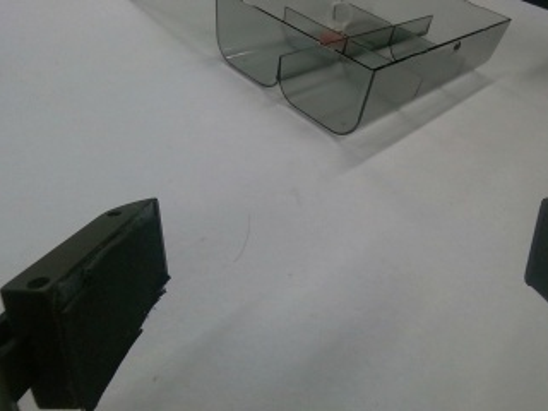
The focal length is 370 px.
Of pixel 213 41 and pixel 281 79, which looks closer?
pixel 281 79

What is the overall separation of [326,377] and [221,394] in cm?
3.3

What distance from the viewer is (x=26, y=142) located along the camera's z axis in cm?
18.0

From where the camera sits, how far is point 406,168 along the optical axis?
7.75 inches

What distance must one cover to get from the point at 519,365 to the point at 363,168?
11.0 cm

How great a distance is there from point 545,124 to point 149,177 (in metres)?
0.267

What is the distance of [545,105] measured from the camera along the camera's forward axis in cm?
27.0

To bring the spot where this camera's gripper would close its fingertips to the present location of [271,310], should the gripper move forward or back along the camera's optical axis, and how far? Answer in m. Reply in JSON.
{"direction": "forward", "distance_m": 0.022}

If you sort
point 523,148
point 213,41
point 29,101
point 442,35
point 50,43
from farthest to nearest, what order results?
point 442,35 → point 213,41 → point 50,43 → point 523,148 → point 29,101

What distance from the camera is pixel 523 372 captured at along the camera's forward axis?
123 mm

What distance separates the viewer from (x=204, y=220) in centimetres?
15.8

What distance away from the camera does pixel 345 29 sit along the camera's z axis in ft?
0.992

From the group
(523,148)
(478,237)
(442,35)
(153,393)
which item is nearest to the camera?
(153,393)

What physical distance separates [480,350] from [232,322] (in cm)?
9.0

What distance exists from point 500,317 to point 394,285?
4.3 centimetres

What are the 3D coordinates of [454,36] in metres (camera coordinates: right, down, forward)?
(0.151, -0.141, 0.297)

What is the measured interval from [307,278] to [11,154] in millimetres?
141

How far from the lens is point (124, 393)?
0.110 m

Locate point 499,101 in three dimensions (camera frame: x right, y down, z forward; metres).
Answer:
(0.170, -0.078, 0.265)

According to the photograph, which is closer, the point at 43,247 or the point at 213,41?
the point at 43,247

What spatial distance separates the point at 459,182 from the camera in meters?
0.193

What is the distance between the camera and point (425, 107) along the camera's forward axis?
0.805 feet

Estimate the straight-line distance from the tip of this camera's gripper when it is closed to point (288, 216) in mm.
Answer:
56

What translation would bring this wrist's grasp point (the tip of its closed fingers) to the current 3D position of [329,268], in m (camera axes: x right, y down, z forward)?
(0.003, 0.023, 0.037)

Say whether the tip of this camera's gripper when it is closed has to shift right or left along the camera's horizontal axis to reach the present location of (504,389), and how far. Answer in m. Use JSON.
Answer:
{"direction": "right", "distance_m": 0.059}

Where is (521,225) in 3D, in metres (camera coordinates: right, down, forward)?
(0.124, 0.010, 0.175)

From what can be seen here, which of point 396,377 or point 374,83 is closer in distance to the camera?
point 396,377
